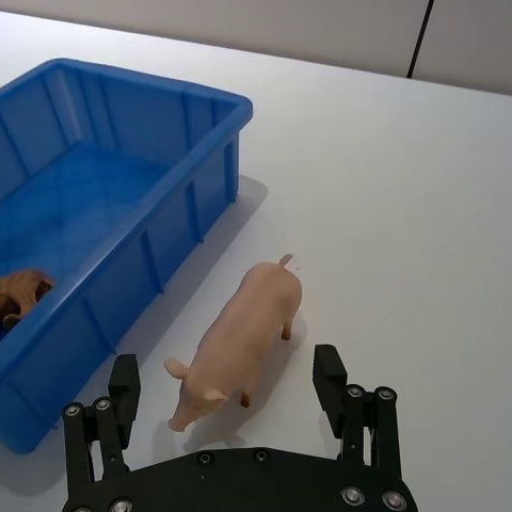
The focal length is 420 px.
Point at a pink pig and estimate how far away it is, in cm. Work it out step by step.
Position in the image: (238, 336)
Opposite edges: (169, 425), (300, 281)
Size in the image = sqrt((300 - 169)^2 + (425 - 281)^2) = 195 px
Real size: about 8.9 cm
Depth = focal length * real size / size in the image = 420 * 8.9 / 195 = 19.2 cm
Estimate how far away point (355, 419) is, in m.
0.141
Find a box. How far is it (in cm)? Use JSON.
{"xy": [140, 79], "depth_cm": 30.0}
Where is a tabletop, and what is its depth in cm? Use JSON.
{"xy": [430, 214], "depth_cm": 29.5}
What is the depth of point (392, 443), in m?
0.132
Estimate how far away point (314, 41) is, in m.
0.455
